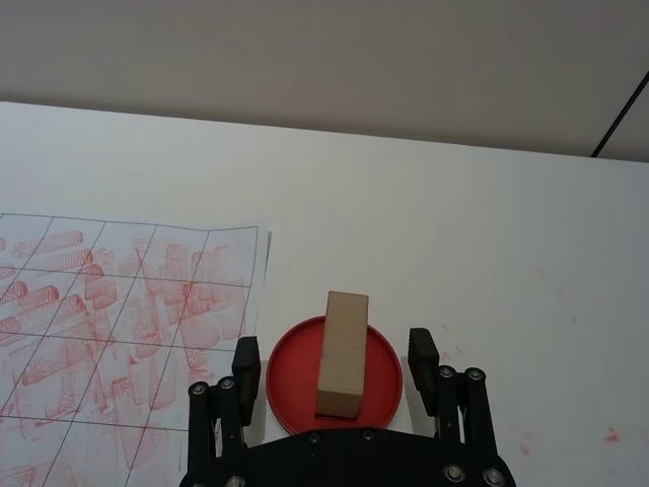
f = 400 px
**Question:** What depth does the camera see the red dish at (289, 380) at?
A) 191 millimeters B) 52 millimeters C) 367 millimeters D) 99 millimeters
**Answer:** A

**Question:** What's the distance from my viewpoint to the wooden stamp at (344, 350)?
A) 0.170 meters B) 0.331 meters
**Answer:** A

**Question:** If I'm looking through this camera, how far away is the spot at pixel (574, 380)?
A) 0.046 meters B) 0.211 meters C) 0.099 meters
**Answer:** B

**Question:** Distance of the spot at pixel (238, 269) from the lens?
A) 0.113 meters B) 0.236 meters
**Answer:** B

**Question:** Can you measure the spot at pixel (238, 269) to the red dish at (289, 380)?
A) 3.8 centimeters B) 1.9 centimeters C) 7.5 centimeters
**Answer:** C

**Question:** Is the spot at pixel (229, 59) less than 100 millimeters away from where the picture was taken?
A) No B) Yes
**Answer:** A

